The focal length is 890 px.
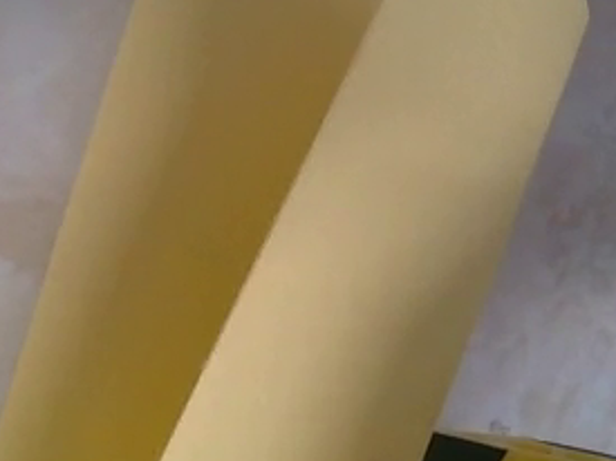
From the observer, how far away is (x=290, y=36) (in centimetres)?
17.7

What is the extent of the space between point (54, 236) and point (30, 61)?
0.030 m

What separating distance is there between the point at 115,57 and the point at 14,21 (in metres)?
0.020

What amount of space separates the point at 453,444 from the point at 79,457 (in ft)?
0.308

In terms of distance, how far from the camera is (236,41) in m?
0.167

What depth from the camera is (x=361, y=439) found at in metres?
0.157

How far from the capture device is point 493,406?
0.925 ft

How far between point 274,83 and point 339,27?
0.069 ft

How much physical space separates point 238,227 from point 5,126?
0.056 m

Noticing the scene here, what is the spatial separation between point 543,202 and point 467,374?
5.7 cm

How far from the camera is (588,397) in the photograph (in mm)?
335

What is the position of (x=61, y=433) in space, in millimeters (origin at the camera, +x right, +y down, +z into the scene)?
(-44, 36, 158)

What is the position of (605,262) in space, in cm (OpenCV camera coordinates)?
(10.4, 1.1, 31.8)

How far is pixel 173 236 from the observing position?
167 mm

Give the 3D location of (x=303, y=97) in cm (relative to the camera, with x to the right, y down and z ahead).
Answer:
(-0.1, -2.8, 18.3)

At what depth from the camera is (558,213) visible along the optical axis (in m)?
0.282

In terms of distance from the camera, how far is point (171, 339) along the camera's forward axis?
172mm

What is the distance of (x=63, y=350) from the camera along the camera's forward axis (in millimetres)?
155
